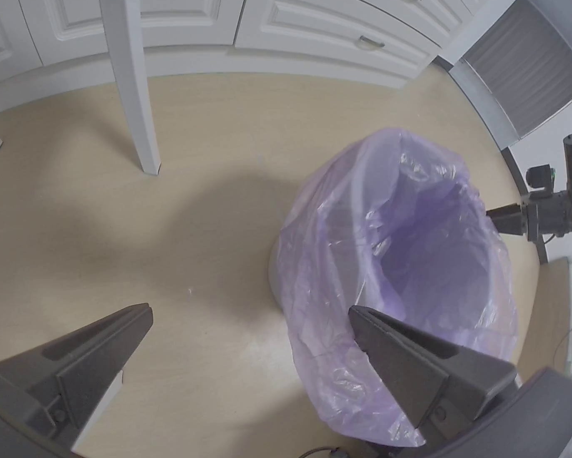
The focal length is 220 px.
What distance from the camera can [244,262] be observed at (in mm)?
339

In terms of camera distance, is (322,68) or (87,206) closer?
(87,206)

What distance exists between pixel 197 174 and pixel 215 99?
0.197 metres

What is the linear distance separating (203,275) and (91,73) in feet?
1.540

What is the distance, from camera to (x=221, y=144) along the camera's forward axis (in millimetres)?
379

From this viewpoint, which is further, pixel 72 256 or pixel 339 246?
pixel 72 256

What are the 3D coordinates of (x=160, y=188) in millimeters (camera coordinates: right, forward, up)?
(-205, 311, 64)

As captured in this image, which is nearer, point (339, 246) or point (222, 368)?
point (339, 246)

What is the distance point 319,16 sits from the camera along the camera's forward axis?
1.153 ft

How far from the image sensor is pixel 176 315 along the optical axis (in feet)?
0.905

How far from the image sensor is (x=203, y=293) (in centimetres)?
30.1

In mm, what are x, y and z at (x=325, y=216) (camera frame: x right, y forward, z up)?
(25, 139, 8)

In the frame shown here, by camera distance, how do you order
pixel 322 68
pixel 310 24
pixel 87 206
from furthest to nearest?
pixel 322 68, pixel 310 24, pixel 87 206

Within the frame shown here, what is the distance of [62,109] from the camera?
0.249 meters

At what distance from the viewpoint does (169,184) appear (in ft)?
1.046

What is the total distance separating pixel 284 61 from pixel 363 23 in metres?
0.237

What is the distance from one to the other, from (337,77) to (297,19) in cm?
29.6

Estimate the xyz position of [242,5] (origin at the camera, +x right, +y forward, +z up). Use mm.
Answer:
(-64, 271, 417)

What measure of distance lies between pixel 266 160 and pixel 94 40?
1.344 feet

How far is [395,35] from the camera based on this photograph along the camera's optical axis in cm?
46.5

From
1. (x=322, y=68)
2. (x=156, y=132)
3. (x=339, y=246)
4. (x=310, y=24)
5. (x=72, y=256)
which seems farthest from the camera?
(x=322, y=68)

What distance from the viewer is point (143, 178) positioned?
0.991 ft

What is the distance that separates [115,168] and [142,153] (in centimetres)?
8.9
